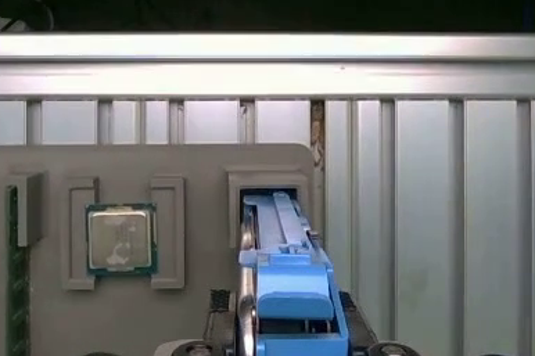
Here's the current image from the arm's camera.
[request] Which object has the greater depth, the disk at (294, 317) or the grey holder tray at (190, 165)?
[reply] The grey holder tray, it's more distant.
[request] How far off is the processor chip at (122, 238) from whoever took this picture (millimeters)?
[reply] I'd say 286 mm.
[request] Let me know whether the processor chip at (122, 238) exceeds 20 mm in width.
[reply] Yes
[request] How far does the disk at (294, 317) sit from the processor chip at (122, 238) (millimeters)?
[reply] About 174 mm.
